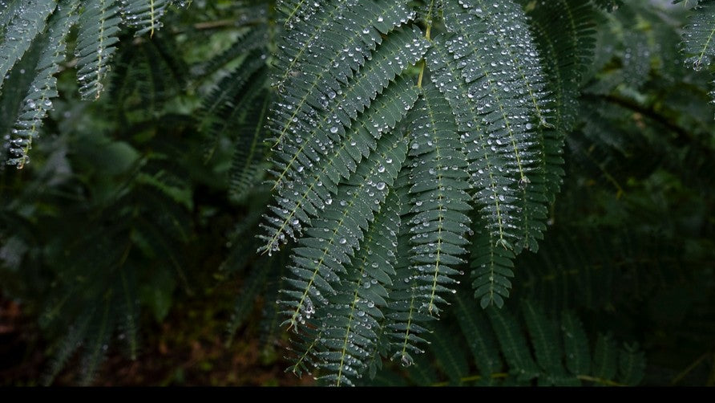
The green leaflet at <437, 198> length? Answer in millimetres. Answer in JSON.

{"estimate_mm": 107}

How far off is the green leaflet at <437, 198> from whoever took this picture? Answer in millimetres. Answer in JSON.

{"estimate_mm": 358}

Judging by the image, how wide do you think the green leaflet at <437, 198> is? Answer in millimetres. Answer in JSON.

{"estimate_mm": 27}

